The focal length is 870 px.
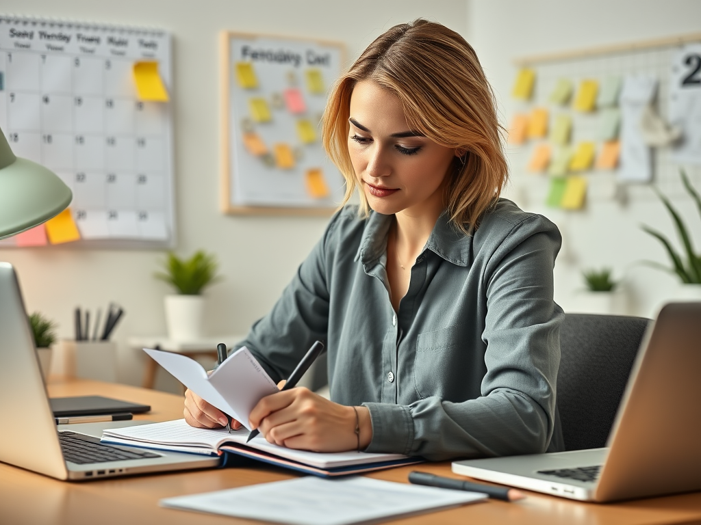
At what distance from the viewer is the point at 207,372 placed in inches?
40.2

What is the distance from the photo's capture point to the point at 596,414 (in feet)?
4.65

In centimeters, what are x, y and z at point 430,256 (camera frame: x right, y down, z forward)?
(13, -1, 141)

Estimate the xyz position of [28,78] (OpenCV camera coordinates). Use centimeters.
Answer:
(-93, -53, 252)

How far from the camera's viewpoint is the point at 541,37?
3.12 m

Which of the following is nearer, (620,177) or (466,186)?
(466,186)

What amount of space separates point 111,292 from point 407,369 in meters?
1.50

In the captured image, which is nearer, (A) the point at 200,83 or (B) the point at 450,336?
(B) the point at 450,336

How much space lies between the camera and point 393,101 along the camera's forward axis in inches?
52.4

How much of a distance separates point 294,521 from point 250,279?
2159 mm

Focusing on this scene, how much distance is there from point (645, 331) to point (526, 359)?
359mm

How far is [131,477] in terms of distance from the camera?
982 mm

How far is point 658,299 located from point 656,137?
0.53 meters

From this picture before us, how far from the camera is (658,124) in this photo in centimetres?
283

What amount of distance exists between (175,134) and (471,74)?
1.56m

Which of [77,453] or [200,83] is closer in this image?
[77,453]

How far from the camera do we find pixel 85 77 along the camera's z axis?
2.60 metres

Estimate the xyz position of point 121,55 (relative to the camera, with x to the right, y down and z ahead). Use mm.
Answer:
(-697, -630, 2650)

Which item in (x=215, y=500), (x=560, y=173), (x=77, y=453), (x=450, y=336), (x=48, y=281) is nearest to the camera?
(x=215, y=500)

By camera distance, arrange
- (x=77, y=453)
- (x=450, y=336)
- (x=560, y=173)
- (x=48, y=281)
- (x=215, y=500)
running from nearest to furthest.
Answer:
(x=215, y=500)
(x=77, y=453)
(x=450, y=336)
(x=48, y=281)
(x=560, y=173)

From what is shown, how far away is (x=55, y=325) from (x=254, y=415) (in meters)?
1.72

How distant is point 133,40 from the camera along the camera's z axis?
266 centimetres

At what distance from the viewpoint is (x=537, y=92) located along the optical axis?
10.3 ft
